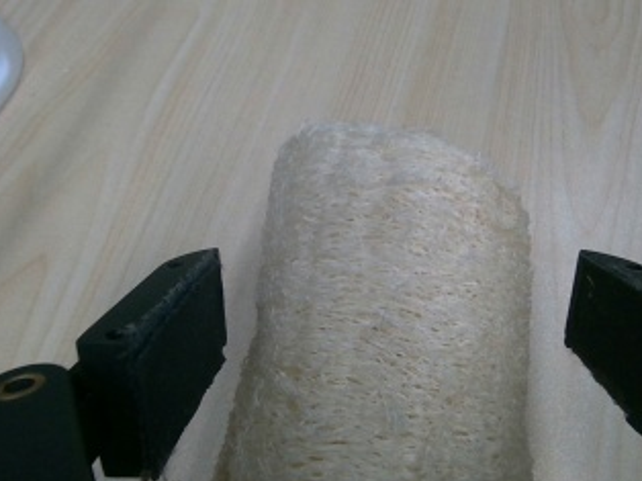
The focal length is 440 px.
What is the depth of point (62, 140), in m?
0.160
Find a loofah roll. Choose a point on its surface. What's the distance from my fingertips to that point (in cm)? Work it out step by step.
Where the fingertips would meet: at (398, 271), depth ≈ 11.2 cm
Loofah roll: at (381, 404), depth ≈ 6.7 cm
Forward = object depth - fingertip depth = 6.7 - 11.2 = -4.5 cm
Right of the fingertips ≈ -0.7 cm
Down from the fingertips ≈ 1.8 cm
Total distance = sqrt(forward^2 + right^2 + down^2) = sqrt((-4.5)^2 + (-0.7)^2 + 1.8^2) = 4.9 cm
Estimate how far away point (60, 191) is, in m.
0.152
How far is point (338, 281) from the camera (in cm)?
7.5
